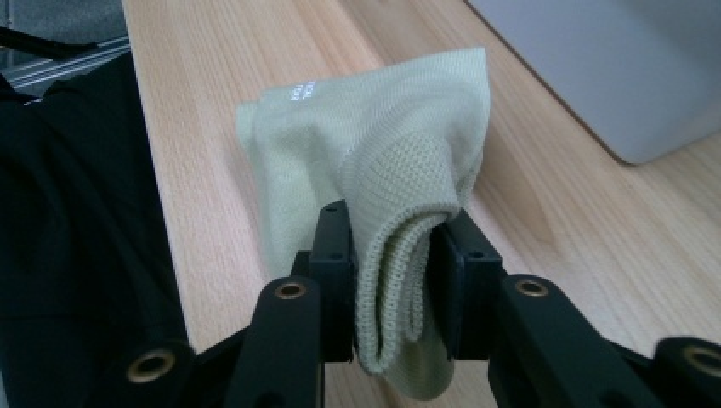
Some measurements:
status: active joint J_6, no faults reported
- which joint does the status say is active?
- the active joint is J_6.
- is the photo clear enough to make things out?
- yeah, it's a bit soft and grainy, but the main things are easy to make out.
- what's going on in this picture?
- a black two-jawed gripper is pinching a folded pale green knitted item, maybe a sock, over a light wood-grain surface.
- What distance is the point at (x=677, y=257) from the camera at? Report lengths in inches. Round it.
- 5 inches.
- What's the distance to the point at (x=403, y=130) from the camera position? Report lengths in inches. Round it.
- 3 inches.
